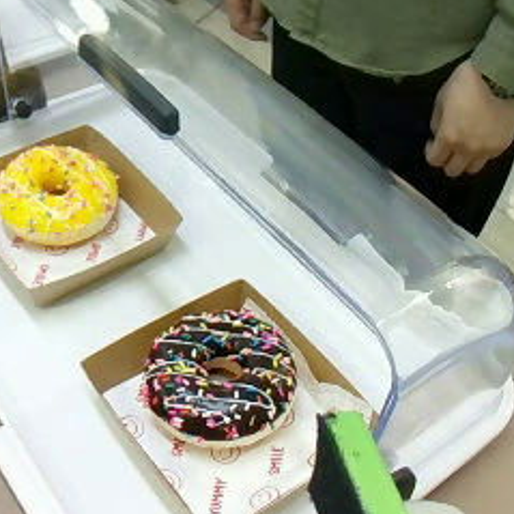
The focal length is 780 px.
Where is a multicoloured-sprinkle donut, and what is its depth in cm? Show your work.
Pixel: (220, 386)
Edge pixels: (142, 381), (295, 373)
Span in the image = √((295 − 142)² + (381 − 373)²) = 153 px
Actual span ≈ 9.2 cm
Depth = focal length × actual span ÷ span in the image = 780 × 9.2 ÷ 153 = 46.9 cm
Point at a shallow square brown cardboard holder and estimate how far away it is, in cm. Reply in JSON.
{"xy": [143, 194], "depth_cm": 59.5}
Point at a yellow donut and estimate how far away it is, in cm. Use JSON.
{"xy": [56, 192], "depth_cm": 59.5}
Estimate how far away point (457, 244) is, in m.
0.390
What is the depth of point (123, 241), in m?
0.580
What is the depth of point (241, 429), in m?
0.436
